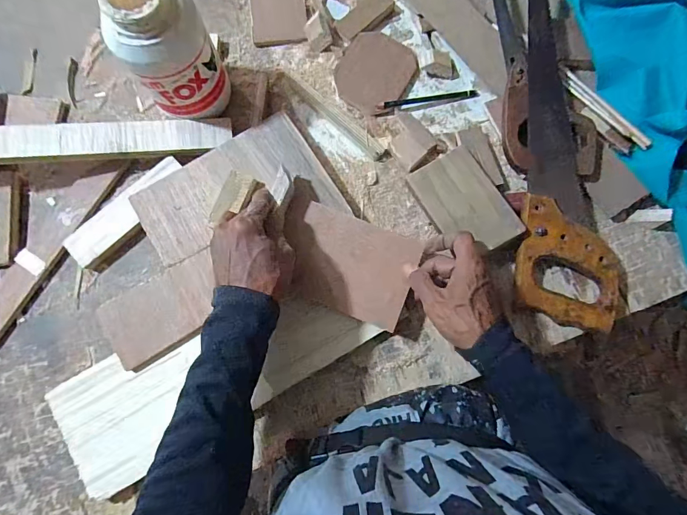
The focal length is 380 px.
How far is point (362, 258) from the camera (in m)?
0.42
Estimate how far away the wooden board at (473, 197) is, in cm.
44.0
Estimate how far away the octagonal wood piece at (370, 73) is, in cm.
50.1
